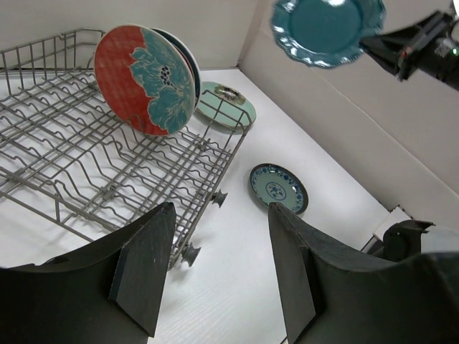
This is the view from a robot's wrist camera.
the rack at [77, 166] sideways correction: left: 26.5 cm
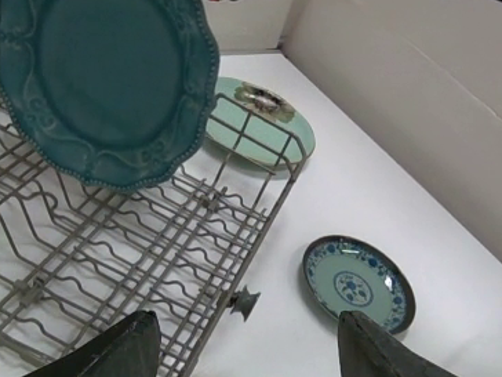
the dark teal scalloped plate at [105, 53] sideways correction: left: 13.4 cm
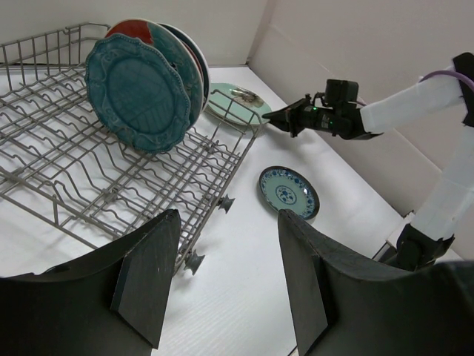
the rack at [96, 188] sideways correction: left: 22.5 cm
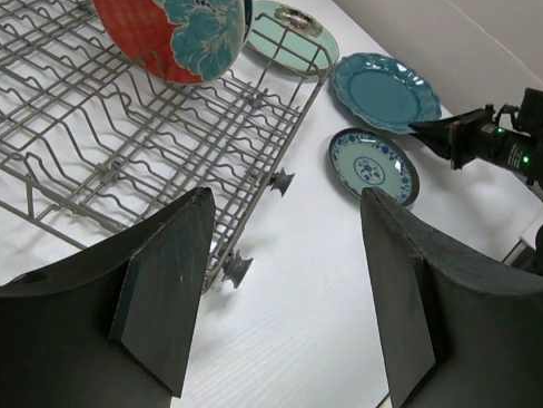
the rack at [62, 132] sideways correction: left: 26.4 cm
